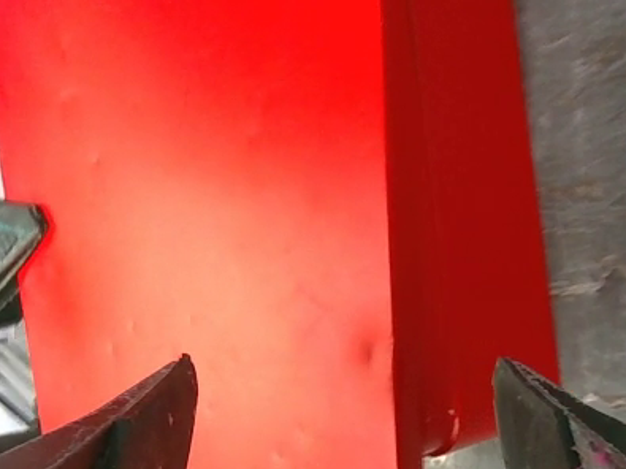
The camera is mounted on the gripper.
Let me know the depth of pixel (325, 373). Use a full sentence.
Seen from the camera, pixel (325, 373) lies at a depth of 16.4 cm.
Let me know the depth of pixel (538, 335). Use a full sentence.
Seen from the camera, pixel (538, 335) lies at a depth of 19.2 cm.
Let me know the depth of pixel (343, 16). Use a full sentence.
Seen from the camera, pixel (343, 16) lies at a depth of 16.3 cm.
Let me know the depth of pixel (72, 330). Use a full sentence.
Seen from the camera, pixel (72, 330) lies at a depth of 26.0 cm.
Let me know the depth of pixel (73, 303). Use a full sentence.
Seen from the camera, pixel (73, 303) lies at a depth of 25.8 cm.
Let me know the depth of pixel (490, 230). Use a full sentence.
Seen from the camera, pixel (490, 230) lies at a depth of 18.1 cm.
